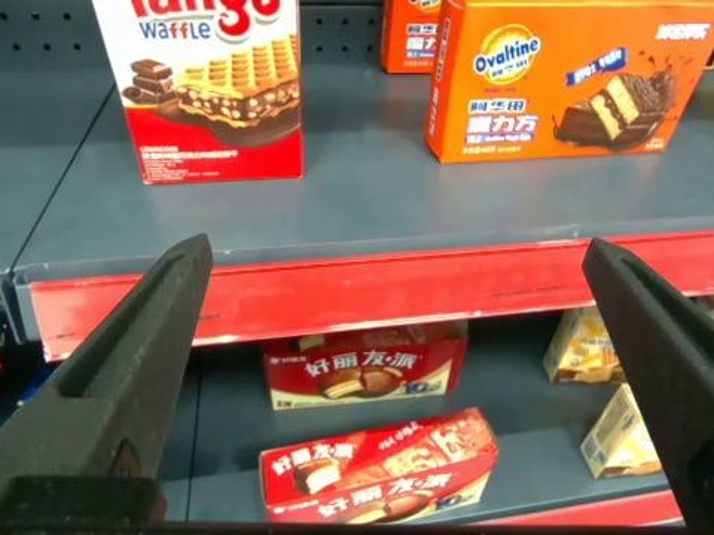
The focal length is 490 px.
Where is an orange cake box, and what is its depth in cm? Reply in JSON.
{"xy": [565, 76], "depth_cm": 29.8}
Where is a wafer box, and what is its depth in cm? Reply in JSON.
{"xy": [201, 52], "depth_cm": 25.1}
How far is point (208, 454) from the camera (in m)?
0.591
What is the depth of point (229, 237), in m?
0.256
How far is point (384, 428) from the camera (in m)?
0.511
